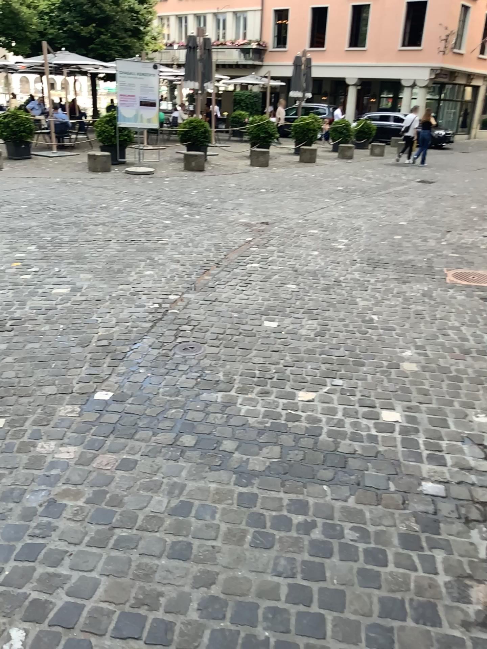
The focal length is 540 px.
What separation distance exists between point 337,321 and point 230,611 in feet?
8.96

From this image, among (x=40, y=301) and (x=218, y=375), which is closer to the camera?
(x=218, y=375)

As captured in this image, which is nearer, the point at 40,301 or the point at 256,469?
the point at 256,469

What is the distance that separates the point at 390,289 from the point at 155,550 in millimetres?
3594

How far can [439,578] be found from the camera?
1.83 meters

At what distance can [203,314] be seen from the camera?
423 cm

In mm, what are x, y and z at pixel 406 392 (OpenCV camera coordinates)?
(944, 437, 3113)

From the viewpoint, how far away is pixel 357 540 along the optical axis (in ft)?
6.54

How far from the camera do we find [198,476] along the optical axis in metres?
2.34

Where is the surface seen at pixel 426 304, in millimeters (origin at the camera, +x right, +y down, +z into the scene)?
(1569, -112, 4605)

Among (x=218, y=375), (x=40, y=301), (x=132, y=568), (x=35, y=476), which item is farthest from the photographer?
(x=40, y=301)

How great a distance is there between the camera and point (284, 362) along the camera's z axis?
3.46m

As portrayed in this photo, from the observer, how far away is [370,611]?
171cm

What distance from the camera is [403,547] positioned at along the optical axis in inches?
77.2

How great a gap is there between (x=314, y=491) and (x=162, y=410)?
0.97 m

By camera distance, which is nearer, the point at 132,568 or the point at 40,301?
the point at 132,568

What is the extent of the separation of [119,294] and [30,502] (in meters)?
2.64

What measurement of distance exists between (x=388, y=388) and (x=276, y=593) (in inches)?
65.8

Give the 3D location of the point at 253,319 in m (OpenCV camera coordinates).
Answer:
(0.09, 0.02, 4.15)

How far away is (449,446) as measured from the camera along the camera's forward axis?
101 inches

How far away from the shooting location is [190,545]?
1.94 m

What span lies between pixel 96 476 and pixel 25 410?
0.74 meters

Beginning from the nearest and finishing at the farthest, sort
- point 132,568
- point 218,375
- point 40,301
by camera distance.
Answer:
1. point 132,568
2. point 218,375
3. point 40,301
